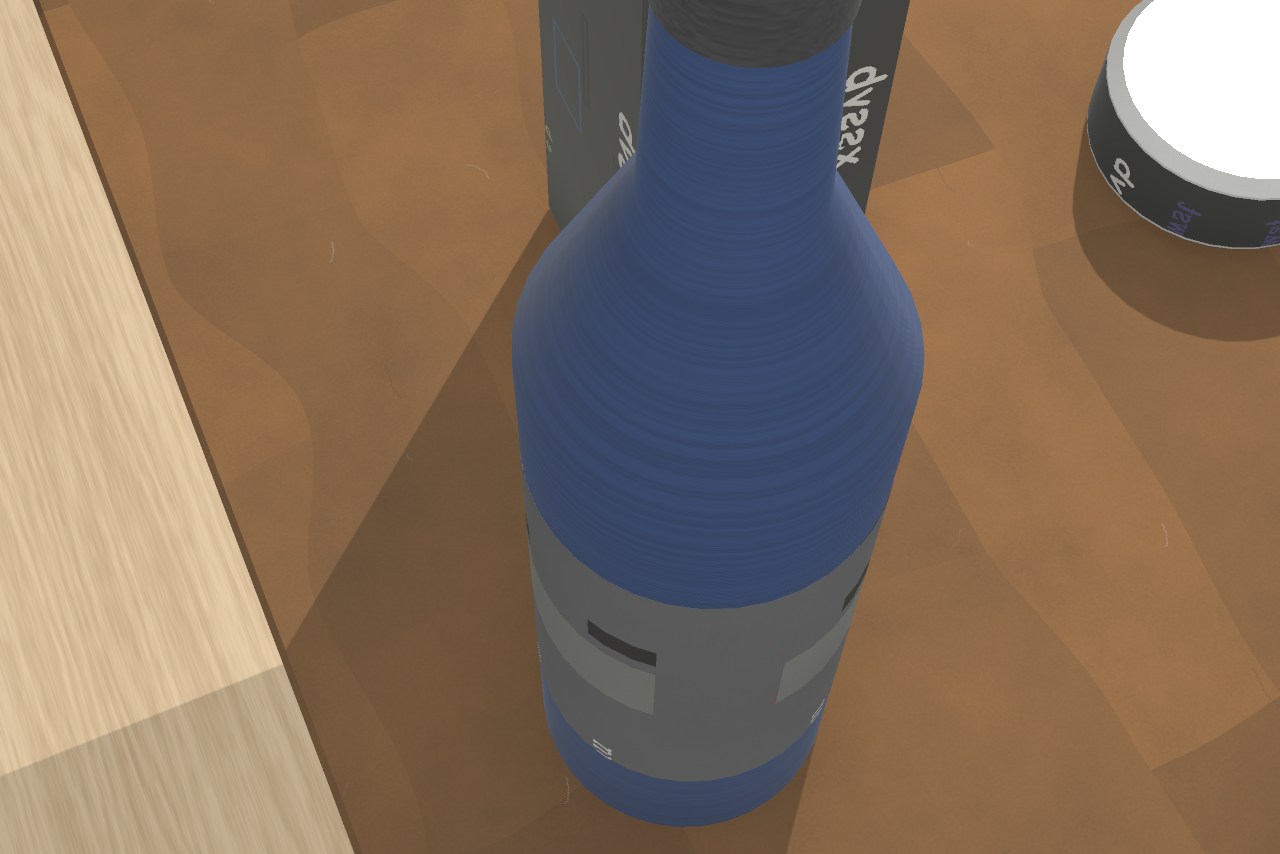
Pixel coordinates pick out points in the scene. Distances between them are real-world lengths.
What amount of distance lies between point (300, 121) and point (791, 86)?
0.367m

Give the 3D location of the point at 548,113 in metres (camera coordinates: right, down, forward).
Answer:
(-0.026, -0.089, 0.533)

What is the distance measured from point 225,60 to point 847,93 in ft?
0.770

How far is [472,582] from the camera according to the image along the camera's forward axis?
0.522 metres

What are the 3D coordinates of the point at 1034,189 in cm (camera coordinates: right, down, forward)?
(12.4, -7.5, 58.7)

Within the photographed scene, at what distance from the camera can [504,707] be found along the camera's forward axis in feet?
1.657

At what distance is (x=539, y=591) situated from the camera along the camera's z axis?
41.2 centimetres

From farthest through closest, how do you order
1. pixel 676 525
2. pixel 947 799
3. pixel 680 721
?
1. pixel 947 799
2. pixel 680 721
3. pixel 676 525

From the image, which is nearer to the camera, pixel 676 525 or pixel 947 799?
pixel 676 525

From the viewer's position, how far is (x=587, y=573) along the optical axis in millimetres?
364

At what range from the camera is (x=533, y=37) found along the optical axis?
61.3 cm

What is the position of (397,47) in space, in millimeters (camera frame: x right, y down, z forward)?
(-79, -124, 610)

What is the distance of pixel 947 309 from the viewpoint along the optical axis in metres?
0.566

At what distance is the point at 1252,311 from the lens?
0.567m

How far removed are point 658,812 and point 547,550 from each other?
129 millimetres

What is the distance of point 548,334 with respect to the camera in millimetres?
327

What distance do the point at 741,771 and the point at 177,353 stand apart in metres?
0.218

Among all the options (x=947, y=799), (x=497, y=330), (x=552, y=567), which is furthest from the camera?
(x=497, y=330)

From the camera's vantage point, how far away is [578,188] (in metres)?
0.531

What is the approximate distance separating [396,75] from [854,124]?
0.185 m

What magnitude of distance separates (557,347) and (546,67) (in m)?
0.210

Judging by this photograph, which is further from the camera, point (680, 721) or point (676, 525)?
point (680, 721)

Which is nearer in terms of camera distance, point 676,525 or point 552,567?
point 676,525
